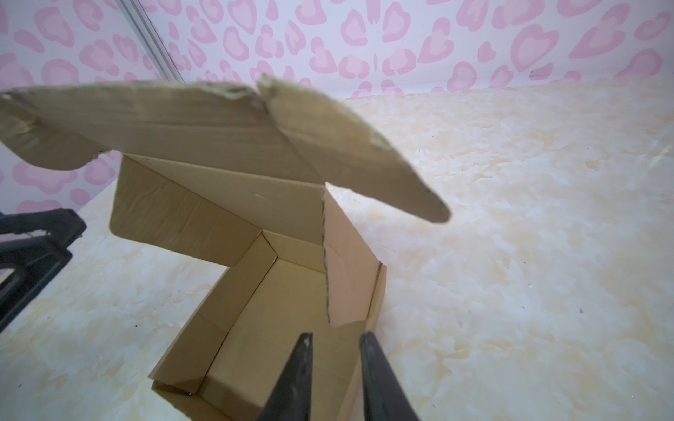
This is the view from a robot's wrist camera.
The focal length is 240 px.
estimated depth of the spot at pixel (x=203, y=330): 22.5 centimeters
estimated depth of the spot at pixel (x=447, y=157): 38.0 centimeters
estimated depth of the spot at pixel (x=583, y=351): 19.5 centimeters
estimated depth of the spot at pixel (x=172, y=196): 17.3 centimeters
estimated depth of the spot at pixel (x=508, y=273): 24.5 centimeters
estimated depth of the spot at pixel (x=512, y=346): 20.5 centimeters
